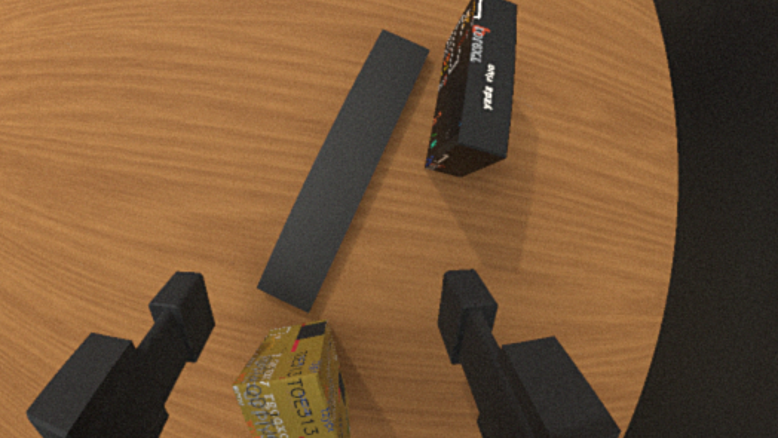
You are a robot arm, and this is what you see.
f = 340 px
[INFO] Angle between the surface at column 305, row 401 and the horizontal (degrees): 0 deg
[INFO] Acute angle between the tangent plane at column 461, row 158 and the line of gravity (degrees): 0 deg
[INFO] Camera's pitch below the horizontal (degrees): 82 deg
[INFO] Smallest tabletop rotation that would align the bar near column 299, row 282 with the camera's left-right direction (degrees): 66 deg
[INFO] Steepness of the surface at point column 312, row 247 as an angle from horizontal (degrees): 0 deg
